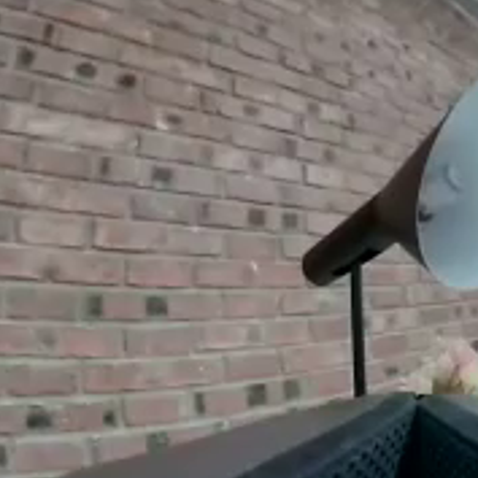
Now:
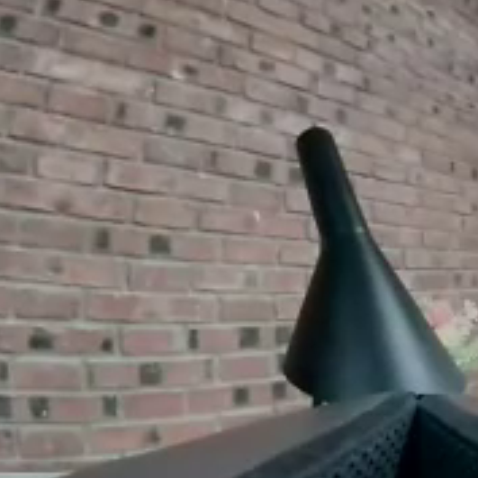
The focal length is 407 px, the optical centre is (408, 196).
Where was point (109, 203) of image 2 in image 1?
[99, 266]
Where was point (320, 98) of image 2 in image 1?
[307, 140]
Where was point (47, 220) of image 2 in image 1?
[34, 288]
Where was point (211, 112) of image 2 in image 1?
[199, 161]
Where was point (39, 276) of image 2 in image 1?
[31, 350]
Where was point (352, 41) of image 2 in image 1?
[334, 80]
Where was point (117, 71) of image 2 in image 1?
[97, 124]
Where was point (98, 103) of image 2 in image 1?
[80, 160]
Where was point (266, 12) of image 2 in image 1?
[245, 54]
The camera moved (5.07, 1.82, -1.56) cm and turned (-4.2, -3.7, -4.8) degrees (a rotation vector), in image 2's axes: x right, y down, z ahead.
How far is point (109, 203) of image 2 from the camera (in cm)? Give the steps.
Same point in image 1: (99, 266)
Lens distortion: too large to triangulate
Depth ≈ 63.1 cm
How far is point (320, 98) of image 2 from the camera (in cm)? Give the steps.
Same point in image 1: (307, 140)
Lens distortion: small
Corrected for the turn = (307, 140) rotated by (4.2, 3.7, 4.8) degrees = (340, 103)
Disparity in x = 340 - 320 = 20 px
Pixels from centre = 340 - 408 = -68 px
Depth = (focal length * move right - pixels from centre * move ahead) / disparity = (407 * 5.07 - (-68) * (-1.56)) / 20 = (2063.49 - 106.08) / 20 = 1957.41 / 20 = 97.9 cm
